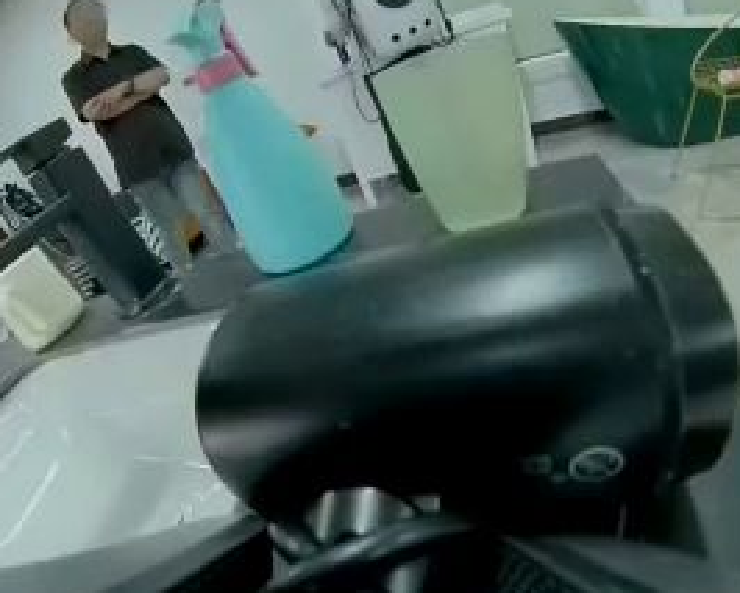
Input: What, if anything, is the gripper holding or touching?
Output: The gripper appears to be holding a black cylindrical object, possibly a hair dryer.
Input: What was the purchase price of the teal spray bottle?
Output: The photo cannot show that.
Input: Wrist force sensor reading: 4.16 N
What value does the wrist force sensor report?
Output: The wrist force sensor reports 4.16 N.
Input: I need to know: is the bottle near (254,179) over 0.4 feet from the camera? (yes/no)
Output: yes
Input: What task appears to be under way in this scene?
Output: The robot or hand-held gripper appears to be picking up or moving a black cylindrical appliance beside a white basin.
